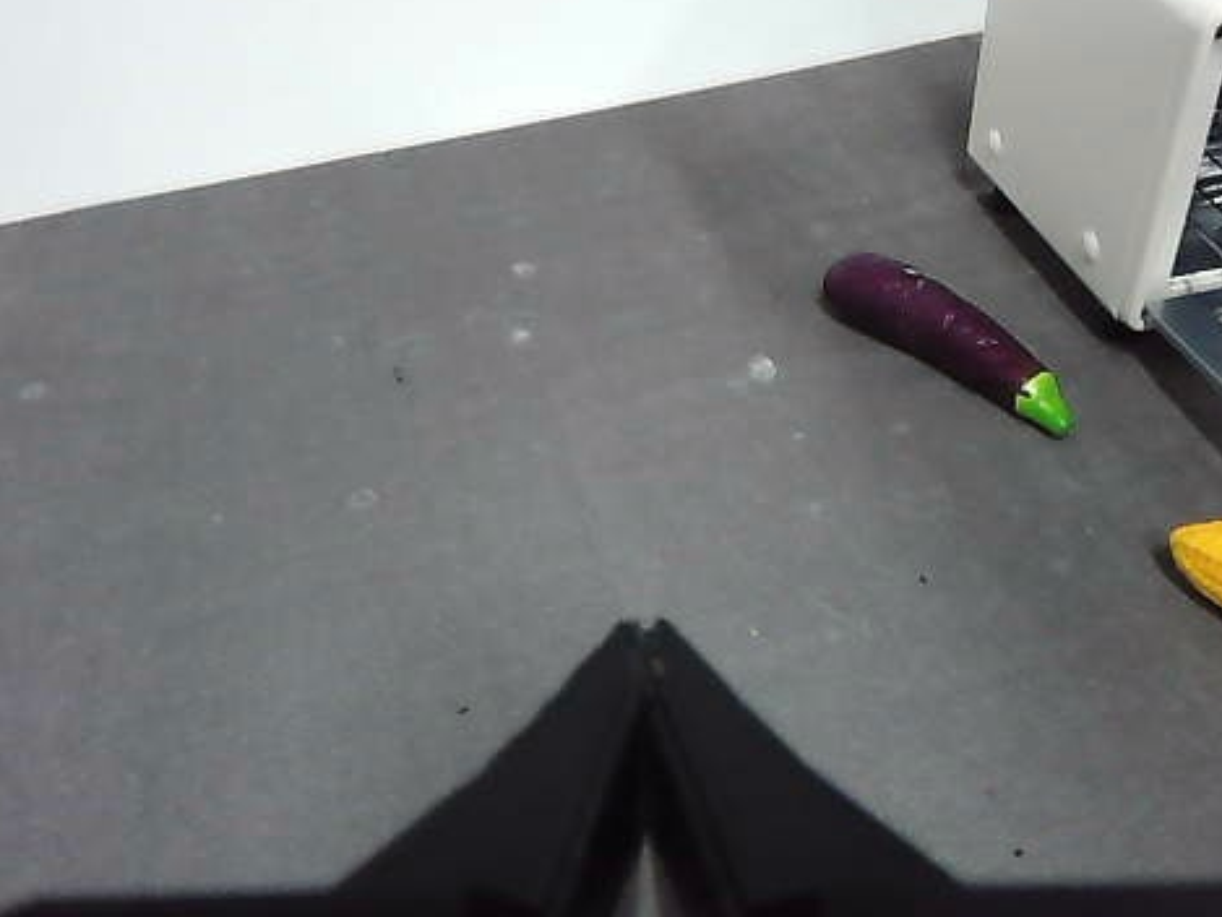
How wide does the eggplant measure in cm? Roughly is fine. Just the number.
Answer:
4
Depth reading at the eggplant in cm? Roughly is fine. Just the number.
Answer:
66
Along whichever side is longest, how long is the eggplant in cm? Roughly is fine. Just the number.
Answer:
15
